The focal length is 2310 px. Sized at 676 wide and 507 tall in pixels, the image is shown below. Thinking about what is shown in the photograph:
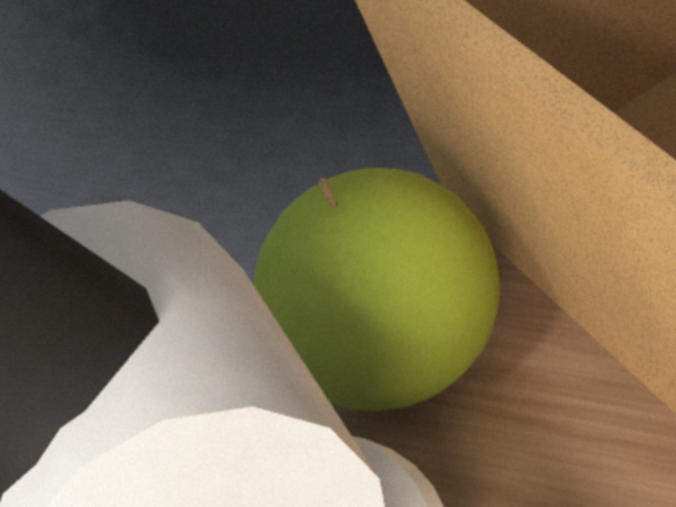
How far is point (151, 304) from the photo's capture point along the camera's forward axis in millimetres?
594

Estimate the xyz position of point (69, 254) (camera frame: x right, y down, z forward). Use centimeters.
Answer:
(-6.7, 0.0, 57.4)

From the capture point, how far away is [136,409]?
55.5cm

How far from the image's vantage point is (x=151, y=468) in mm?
554

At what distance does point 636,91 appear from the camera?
80.9 centimetres

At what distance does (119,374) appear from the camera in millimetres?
568

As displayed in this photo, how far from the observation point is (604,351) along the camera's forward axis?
0.72 meters

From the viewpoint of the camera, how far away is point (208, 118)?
250.7 cm

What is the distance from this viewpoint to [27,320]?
1.810ft

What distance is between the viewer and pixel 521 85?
63.2 centimetres
